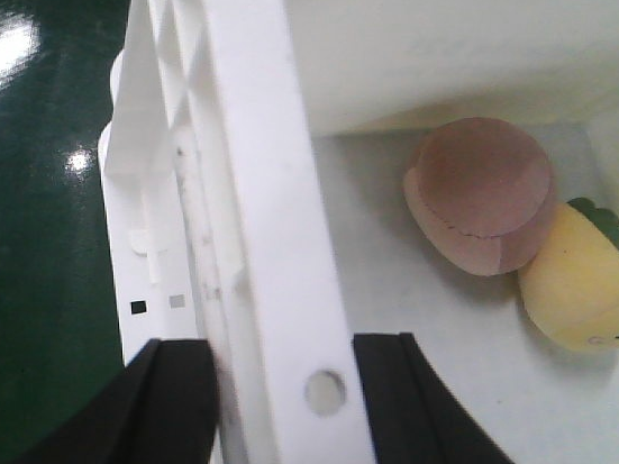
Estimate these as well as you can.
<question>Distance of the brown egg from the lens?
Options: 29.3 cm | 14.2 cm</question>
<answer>29.3 cm</answer>
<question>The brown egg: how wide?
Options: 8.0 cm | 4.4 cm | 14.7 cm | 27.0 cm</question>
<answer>8.0 cm</answer>
